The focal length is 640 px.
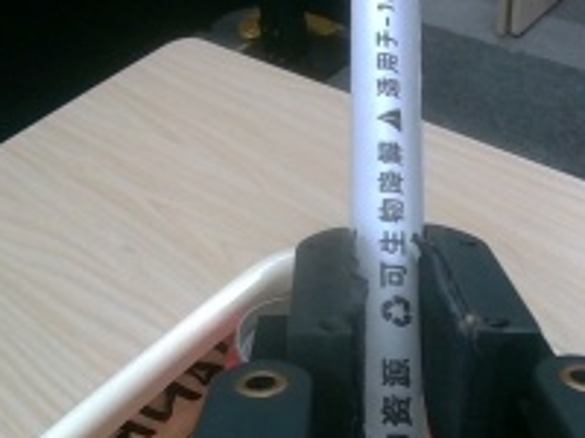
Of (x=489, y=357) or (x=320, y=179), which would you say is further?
(x=320, y=179)

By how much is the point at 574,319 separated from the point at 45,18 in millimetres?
1080

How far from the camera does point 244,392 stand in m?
0.07

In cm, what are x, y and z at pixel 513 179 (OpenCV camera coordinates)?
(14.0, -2.5, 39.5)

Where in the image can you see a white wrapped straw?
(387,147)

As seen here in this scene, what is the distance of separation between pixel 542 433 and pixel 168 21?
1.38m

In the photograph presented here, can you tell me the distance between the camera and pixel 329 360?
7.4 centimetres

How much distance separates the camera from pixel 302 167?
43.5 centimetres

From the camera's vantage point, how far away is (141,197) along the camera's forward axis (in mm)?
441

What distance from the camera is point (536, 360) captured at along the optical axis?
0.07m

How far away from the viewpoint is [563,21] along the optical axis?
1655 mm

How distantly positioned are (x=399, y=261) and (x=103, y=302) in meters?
0.31

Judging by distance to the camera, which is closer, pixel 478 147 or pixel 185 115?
pixel 478 147

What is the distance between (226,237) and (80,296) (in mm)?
93

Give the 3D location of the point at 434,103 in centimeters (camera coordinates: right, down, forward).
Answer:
(33.8, -27.3, 149.6)

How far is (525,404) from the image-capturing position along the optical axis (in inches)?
2.73

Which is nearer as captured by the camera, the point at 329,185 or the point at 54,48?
the point at 329,185

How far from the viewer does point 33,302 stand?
387 millimetres
